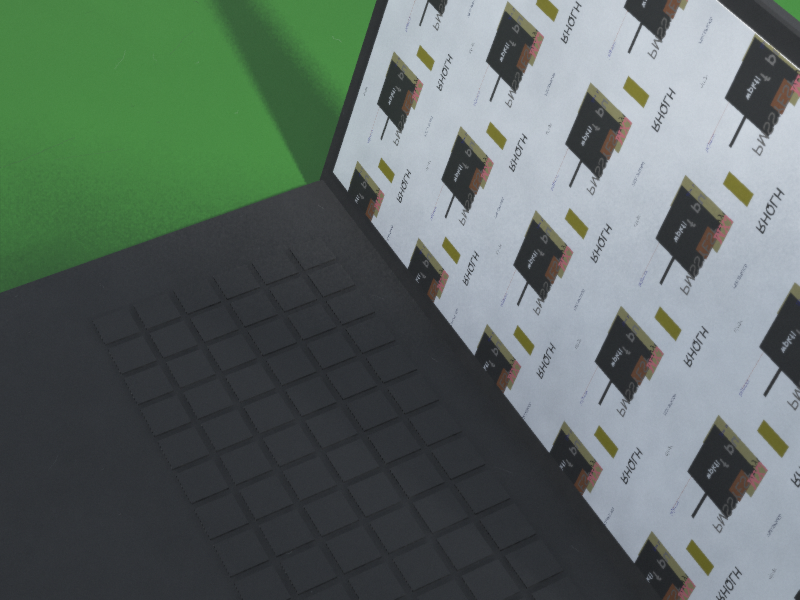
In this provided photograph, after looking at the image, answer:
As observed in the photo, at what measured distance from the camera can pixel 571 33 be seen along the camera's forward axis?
0.540 m

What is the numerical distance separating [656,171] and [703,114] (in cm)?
3.0

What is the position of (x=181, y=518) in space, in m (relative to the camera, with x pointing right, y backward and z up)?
(-0.085, -0.563, -0.085)

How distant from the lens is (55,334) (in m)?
0.630

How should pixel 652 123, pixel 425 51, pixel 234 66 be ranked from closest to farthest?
pixel 652 123, pixel 425 51, pixel 234 66

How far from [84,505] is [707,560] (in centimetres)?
23.9

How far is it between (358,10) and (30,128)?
19.6 centimetres

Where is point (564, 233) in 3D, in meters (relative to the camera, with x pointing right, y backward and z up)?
(0.063, -0.554, 0.025)

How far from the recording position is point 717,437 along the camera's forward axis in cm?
49.7

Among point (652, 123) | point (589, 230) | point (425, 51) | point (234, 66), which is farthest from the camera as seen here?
point (234, 66)

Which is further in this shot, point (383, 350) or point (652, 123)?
point (383, 350)

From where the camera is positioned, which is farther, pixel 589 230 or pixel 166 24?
pixel 166 24

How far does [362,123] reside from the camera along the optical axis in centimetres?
66.5

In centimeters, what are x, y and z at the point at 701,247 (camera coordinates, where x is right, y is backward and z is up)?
(10.3, -49.5, 1.8)

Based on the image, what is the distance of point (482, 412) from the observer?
1.968 ft

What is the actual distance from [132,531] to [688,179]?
24.8cm

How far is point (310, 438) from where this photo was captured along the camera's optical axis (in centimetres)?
59.1

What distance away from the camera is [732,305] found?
1.593ft

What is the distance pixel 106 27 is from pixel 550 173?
0.348 m

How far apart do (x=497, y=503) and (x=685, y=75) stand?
0.182 m

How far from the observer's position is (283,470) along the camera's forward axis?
0.579 m

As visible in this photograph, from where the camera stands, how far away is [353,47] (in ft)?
2.603

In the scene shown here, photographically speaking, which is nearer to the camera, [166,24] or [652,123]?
[652,123]
